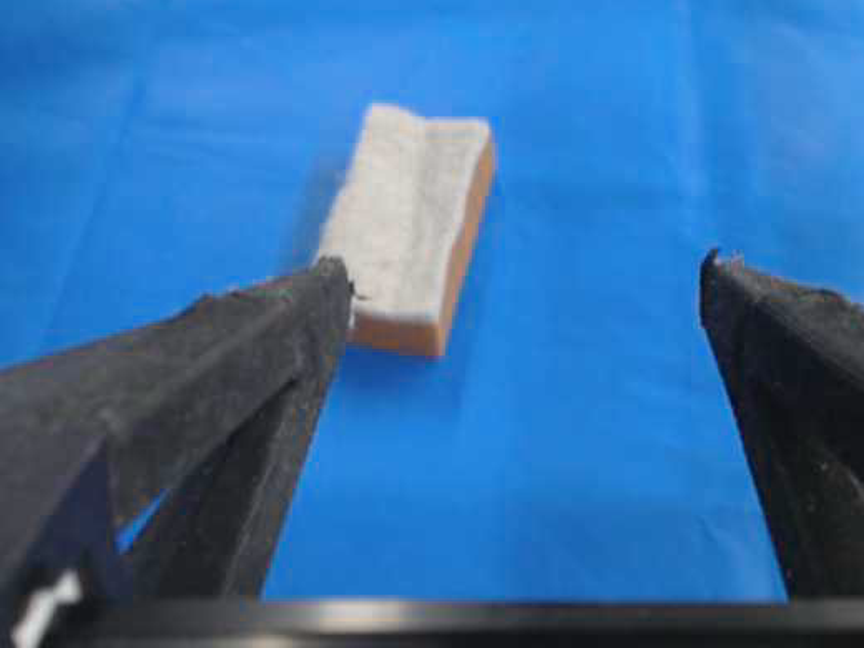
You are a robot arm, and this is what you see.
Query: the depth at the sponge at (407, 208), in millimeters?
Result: 426 millimeters.
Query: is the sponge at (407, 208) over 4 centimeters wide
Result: Yes.
